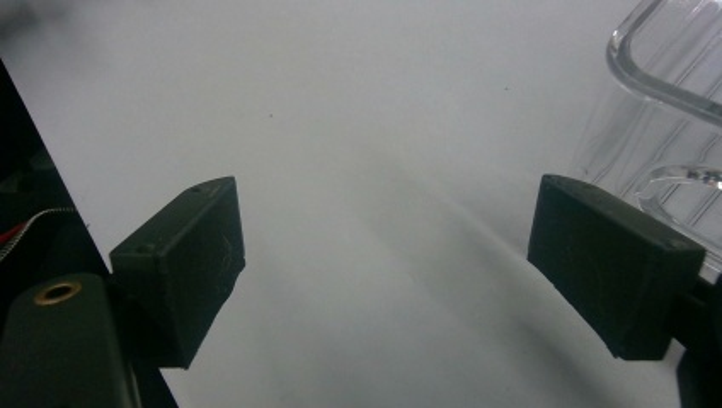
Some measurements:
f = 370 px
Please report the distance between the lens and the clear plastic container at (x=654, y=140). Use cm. 12.7 cm
